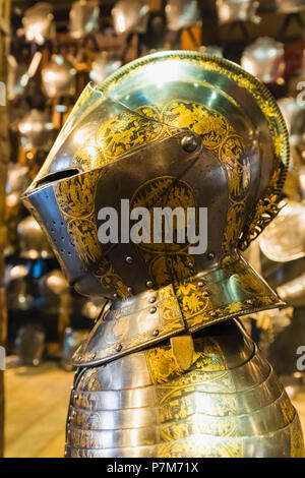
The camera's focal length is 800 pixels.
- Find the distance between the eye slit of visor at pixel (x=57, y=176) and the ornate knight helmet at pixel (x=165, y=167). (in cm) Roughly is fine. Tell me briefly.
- I get 14 cm.
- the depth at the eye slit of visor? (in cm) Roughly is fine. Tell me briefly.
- Maybe 93 cm.
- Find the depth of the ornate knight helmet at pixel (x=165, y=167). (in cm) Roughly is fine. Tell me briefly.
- Around 88 cm.
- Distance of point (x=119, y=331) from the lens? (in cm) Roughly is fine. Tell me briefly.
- Point (x=119, y=331) sits about 89 cm away.
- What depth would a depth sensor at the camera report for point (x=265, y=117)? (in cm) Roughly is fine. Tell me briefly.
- Close to 96 cm.
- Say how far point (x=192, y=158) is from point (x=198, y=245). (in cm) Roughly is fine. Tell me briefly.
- Somewhere around 10 cm.
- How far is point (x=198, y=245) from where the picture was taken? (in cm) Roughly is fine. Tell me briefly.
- 90 cm.
